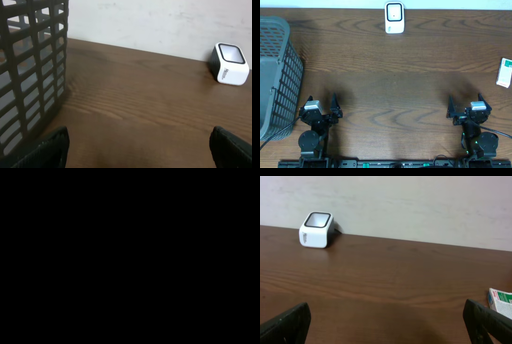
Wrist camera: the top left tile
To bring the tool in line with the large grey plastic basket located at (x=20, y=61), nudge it left.
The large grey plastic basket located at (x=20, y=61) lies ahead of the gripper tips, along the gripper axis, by 0.083 m.
